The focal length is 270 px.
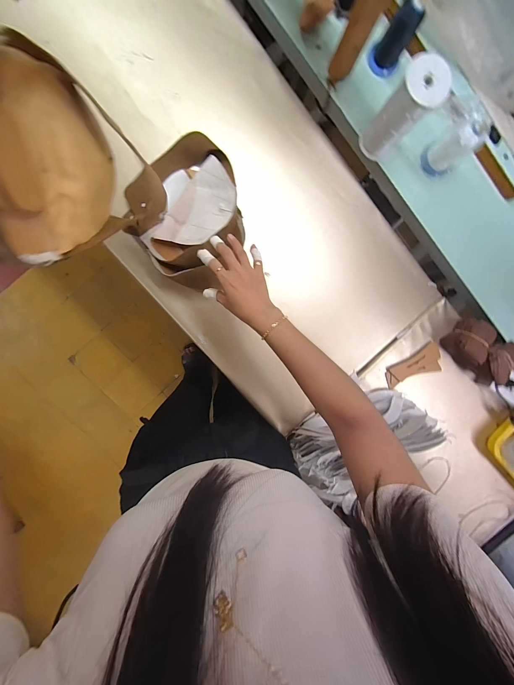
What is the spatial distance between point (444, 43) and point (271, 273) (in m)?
0.580

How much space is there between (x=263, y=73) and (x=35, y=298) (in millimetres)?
1239

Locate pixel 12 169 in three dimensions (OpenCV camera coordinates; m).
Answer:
(-0.282, -0.199, 0.316)

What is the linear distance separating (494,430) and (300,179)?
0.797m

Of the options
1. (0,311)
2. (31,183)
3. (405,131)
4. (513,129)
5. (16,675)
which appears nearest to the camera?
(16,675)

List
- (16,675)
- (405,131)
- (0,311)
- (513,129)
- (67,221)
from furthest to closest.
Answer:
(0,311) > (513,129) > (405,131) > (67,221) > (16,675)

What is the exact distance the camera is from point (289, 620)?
17.5 cm

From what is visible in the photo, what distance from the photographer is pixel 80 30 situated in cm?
53.4

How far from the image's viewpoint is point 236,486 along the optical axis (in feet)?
0.882

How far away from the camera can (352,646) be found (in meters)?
0.161

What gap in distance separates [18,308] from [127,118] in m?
1.068

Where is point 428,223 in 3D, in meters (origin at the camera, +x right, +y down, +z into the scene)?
(0.441, -0.305, 0.703)

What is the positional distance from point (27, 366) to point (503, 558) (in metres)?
1.834

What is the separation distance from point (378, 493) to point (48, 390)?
1.460m

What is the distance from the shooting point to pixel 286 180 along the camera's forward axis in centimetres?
62.4

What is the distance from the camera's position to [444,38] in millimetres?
562

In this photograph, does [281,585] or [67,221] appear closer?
[281,585]

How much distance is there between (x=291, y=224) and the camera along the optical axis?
641 millimetres

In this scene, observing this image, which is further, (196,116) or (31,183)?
(196,116)

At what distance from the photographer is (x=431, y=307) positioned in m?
0.667

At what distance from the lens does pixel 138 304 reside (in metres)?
1.307

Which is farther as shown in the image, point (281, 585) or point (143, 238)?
point (143, 238)

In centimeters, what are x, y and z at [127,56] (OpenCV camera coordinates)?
(-25.9, -56.9, 54.5)
